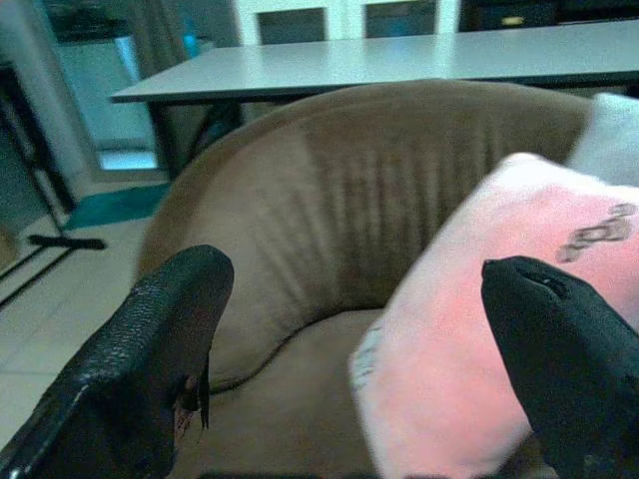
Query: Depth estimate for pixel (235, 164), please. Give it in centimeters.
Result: Around 60.3 centimeters
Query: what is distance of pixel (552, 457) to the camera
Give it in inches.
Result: Around 3.0 inches
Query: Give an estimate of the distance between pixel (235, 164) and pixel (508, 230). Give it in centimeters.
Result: Around 38.8 centimeters
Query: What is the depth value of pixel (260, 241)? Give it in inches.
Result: Around 23.6 inches
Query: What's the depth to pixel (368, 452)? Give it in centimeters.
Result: Around 49.1 centimeters
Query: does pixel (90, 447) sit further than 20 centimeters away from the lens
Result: No
